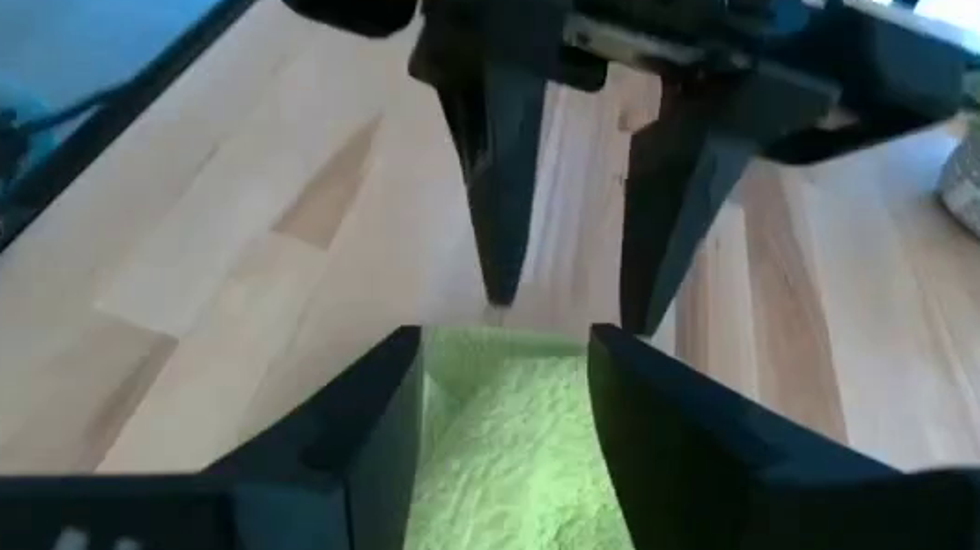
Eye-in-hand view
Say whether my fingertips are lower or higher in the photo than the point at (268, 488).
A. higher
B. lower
A. higher
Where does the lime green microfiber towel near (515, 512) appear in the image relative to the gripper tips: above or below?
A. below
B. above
A. below
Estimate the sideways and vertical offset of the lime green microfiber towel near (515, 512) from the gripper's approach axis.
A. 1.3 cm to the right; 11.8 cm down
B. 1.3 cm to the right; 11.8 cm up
A. 1.3 cm to the right; 11.8 cm down
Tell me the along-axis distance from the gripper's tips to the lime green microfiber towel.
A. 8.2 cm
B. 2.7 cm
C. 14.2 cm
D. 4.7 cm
A. 8.2 cm
